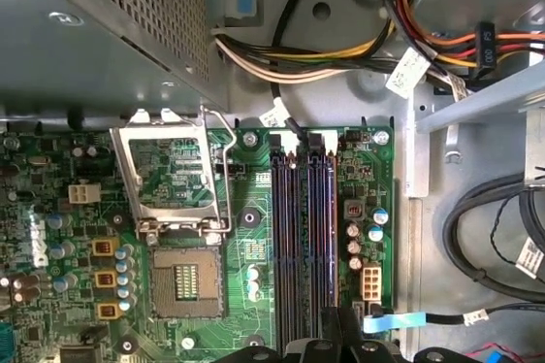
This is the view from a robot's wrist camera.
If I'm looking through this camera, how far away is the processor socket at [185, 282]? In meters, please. Approximately 0.220 m.
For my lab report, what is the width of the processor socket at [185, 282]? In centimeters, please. It measures about 4.1 cm.
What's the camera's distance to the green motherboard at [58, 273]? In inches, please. Depth: 8.6 in.
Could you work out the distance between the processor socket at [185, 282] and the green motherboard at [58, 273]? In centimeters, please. Around 7.4 cm, point to point.
